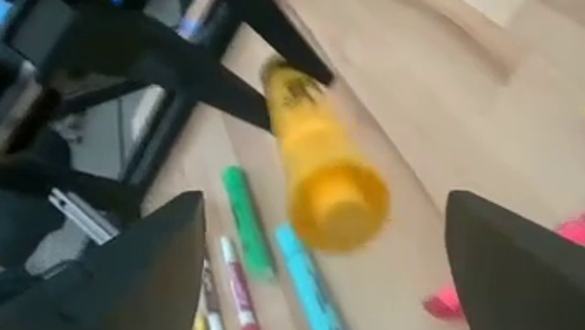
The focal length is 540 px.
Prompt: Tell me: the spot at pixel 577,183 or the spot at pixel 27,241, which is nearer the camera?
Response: spot at pixel 577,183

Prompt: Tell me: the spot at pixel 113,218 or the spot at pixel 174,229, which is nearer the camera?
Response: spot at pixel 174,229

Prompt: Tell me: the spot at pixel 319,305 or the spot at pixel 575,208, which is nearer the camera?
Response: spot at pixel 575,208

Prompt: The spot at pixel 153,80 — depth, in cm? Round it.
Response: 18

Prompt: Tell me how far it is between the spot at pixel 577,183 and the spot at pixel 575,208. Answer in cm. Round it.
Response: 1

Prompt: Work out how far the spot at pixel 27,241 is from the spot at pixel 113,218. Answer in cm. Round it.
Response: 94

